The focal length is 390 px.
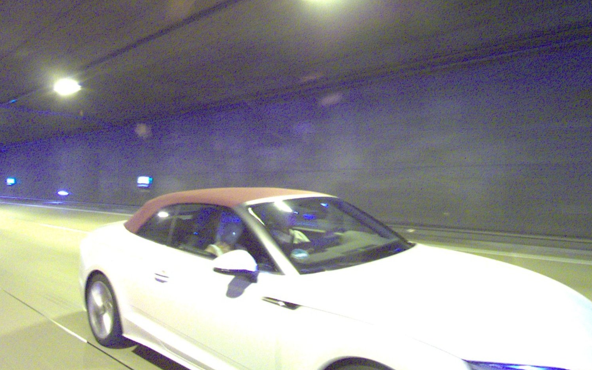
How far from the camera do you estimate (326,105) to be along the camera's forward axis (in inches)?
492

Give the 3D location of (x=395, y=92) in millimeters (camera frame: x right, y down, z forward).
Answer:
(2770, -2495, 11022)

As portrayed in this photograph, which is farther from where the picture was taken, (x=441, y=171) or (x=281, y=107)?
(x=281, y=107)

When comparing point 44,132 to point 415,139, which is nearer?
point 415,139

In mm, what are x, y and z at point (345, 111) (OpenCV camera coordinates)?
(1510, -2188, 12043)

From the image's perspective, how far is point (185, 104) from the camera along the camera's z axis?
1609 cm

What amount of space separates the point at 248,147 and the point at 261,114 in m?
1.29

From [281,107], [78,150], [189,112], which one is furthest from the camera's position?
[78,150]

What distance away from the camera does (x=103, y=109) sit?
59.2ft

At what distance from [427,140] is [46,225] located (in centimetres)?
1258

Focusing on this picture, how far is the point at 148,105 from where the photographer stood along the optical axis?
56.2 ft

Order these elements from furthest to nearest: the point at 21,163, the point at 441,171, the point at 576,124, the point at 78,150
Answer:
1. the point at 21,163
2. the point at 78,150
3. the point at 441,171
4. the point at 576,124

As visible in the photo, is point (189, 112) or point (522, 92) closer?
point (522, 92)

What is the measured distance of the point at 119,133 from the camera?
20831 millimetres

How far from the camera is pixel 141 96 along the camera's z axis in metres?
15.4

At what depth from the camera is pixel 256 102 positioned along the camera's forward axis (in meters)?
14.2

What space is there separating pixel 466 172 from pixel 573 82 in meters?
2.80

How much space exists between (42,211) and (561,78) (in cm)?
2191

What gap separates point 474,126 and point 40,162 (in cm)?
2903

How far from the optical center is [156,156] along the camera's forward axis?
18600 mm

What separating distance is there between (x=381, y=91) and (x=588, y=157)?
5080 mm

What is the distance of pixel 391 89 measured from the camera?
438 inches

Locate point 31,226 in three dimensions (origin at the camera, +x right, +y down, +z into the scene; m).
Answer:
(-8.82, 1.35, 12.85)
